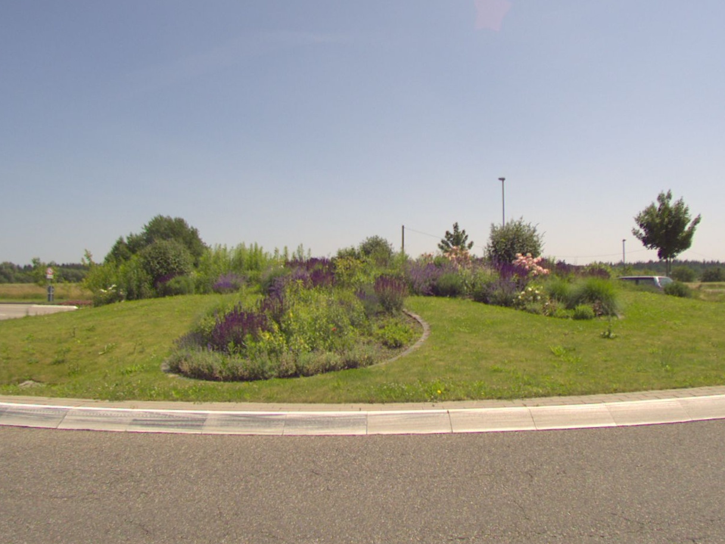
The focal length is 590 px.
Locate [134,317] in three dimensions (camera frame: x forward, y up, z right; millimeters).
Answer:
(13120, -987, -5034)

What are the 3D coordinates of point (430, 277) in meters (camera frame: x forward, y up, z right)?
(13.94, -0.12, 1.60)

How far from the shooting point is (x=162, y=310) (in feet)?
44.6

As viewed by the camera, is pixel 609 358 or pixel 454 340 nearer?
pixel 609 358

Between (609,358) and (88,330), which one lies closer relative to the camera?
(609,358)

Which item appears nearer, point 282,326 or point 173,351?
point 282,326

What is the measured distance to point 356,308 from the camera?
32.4 feet

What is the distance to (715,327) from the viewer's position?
10429 mm

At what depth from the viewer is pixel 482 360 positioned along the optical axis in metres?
7.94

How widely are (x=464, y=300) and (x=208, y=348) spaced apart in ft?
21.7

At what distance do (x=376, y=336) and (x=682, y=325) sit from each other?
5360 mm

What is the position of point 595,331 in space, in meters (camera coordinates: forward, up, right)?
(9.61, -0.94, 3.77)

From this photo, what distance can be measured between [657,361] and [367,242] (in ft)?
53.0

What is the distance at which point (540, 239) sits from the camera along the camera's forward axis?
17.1 metres

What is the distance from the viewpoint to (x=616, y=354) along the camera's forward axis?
8265 mm

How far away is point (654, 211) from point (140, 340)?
125ft

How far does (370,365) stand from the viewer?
794 cm

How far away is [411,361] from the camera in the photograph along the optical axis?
7945 mm

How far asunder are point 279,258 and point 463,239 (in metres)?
25.9

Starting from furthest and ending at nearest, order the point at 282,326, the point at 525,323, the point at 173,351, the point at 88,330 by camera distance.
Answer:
the point at 88,330 > the point at 525,323 > the point at 173,351 > the point at 282,326

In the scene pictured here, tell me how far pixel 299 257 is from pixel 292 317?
11.5 metres

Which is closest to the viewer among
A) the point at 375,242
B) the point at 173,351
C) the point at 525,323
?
the point at 173,351

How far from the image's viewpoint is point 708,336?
9.55 metres
